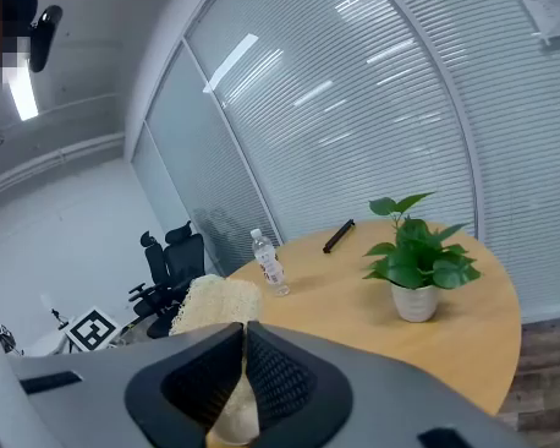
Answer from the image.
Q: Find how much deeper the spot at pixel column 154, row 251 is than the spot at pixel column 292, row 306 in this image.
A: 134.9 centimeters
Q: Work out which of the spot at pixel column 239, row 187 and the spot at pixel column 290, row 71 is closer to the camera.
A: The spot at pixel column 290, row 71
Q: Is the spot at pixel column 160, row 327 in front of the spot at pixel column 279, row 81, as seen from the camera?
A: Nope
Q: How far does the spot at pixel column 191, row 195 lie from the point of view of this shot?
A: 172.3 centimeters
